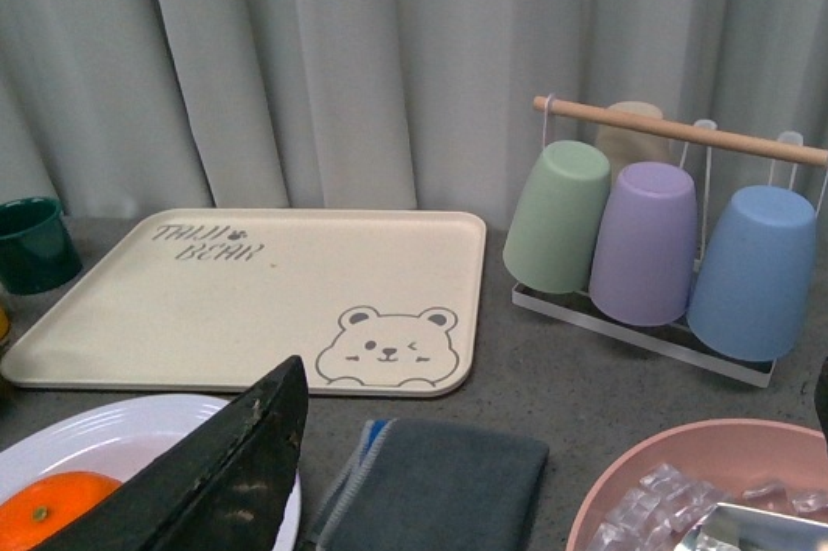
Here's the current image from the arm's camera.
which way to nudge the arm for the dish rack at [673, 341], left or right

right

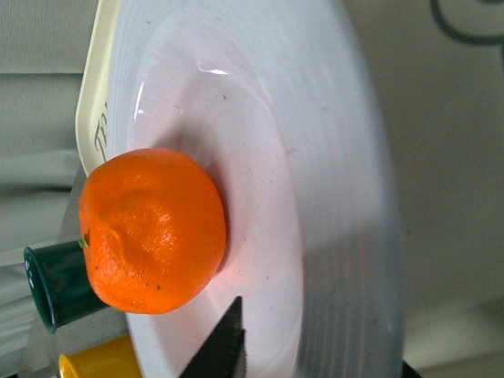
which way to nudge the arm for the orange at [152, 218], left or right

left

